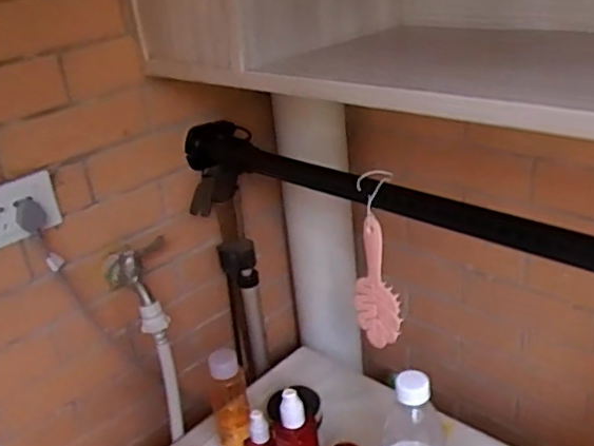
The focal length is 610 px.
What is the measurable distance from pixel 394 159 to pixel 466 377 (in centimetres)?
41.1

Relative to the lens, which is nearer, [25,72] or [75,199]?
[25,72]

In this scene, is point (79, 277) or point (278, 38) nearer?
point (278, 38)

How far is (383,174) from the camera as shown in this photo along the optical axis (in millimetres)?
716

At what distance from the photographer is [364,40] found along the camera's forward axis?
2.638 feet

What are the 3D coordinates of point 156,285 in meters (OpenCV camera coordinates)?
(-0.224, 0.099, 0.975)

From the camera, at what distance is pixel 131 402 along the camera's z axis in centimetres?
96.2

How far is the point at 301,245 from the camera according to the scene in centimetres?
107.4

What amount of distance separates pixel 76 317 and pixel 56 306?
0.126 feet

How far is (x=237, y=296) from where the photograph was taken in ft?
3.28

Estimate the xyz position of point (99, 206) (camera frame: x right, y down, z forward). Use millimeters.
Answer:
(-278, -24, 861)

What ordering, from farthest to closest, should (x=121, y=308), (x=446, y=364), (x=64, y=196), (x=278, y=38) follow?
(x=446, y=364)
(x=121, y=308)
(x=64, y=196)
(x=278, y=38)

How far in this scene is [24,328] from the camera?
804 mm

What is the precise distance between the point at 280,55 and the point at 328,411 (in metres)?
0.49

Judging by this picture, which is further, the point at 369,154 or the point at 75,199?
the point at 369,154

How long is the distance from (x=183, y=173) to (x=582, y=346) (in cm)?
64.4

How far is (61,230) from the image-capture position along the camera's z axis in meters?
0.82

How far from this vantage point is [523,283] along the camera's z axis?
2.997ft

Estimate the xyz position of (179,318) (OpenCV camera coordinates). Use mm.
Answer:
(-194, 159, 1013)

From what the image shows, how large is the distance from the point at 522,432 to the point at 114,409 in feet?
2.17

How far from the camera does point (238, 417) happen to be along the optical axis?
81.1 cm

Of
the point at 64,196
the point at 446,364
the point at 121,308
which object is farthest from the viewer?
the point at 446,364

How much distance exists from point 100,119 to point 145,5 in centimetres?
17.8
